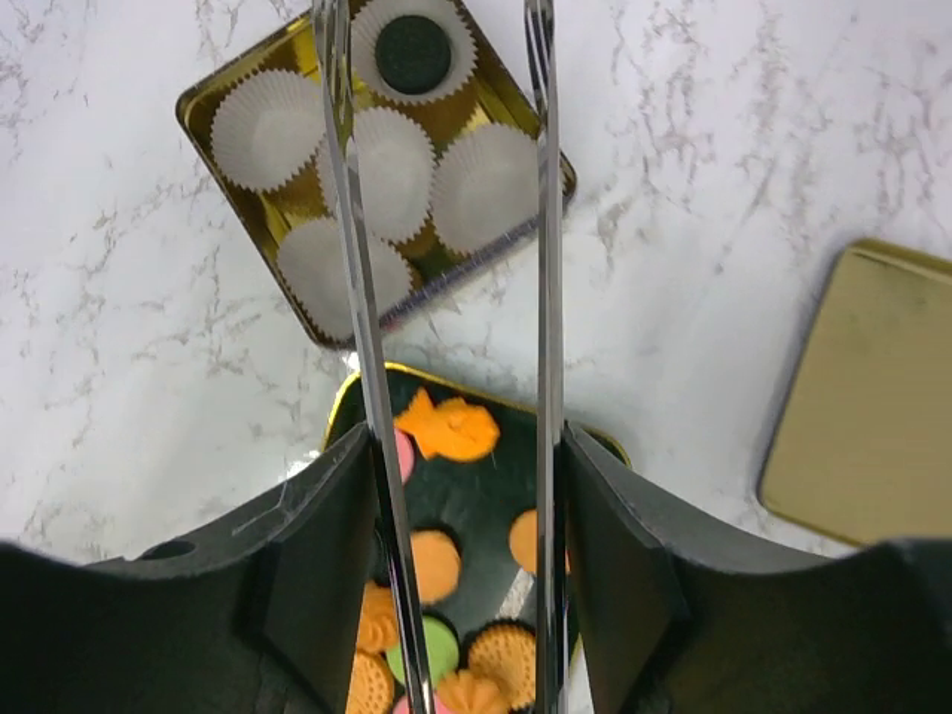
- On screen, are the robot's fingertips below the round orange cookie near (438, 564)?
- no
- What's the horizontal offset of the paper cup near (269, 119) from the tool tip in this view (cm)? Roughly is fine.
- 12 cm left
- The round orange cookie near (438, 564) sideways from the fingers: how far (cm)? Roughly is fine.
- 2 cm left
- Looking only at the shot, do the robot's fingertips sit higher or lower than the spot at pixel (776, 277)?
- lower
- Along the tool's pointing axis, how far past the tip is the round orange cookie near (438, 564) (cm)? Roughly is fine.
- 5 cm
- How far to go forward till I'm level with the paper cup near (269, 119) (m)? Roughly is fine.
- 0.26 m
